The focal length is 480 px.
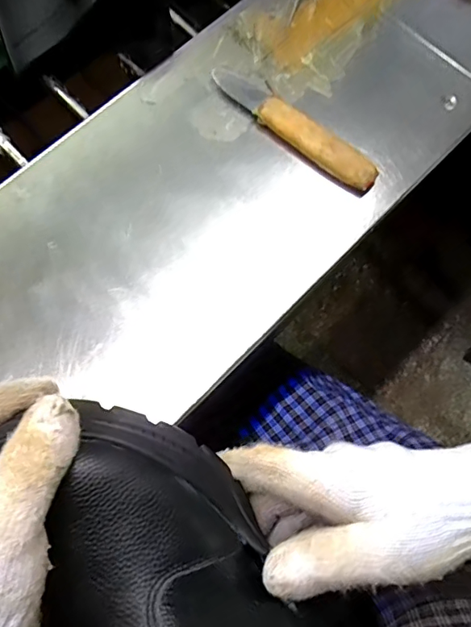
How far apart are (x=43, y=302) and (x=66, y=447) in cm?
16.2

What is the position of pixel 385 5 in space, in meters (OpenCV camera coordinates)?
(0.139, -0.286, 0.444)

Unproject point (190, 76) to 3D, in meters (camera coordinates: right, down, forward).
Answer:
(-0.039, -0.208, 0.419)

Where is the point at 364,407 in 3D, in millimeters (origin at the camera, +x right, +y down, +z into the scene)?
(144, 105, 536)

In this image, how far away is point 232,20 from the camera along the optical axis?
442 millimetres

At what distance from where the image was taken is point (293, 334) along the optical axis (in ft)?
3.598

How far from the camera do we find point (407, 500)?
0.250 meters

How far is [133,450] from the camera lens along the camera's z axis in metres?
0.254

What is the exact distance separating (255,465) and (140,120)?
0.977 feet

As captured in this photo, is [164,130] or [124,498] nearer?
[124,498]

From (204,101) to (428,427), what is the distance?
0.902m

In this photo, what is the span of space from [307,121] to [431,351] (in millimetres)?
843

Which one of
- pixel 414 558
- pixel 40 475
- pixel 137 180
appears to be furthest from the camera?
pixel 137 180

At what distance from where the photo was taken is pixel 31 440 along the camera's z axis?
0.729 feet

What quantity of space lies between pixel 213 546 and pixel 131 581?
5.1cm

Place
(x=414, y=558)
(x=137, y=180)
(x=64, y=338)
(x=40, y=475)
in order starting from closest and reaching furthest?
(x=40, y=475) < (x=414, y=558) < (x=64, y=338) < (x=137, y=180)

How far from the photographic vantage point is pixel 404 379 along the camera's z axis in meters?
1.086

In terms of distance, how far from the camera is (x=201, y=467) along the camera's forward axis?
26.9 centimetres

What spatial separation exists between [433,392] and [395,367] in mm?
99

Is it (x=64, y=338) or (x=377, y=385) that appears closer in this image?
(x=64, y=338)

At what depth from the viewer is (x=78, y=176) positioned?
389 millimetres

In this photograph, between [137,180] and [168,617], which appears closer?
[168,617]

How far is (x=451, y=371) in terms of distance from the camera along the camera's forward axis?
3.556ft
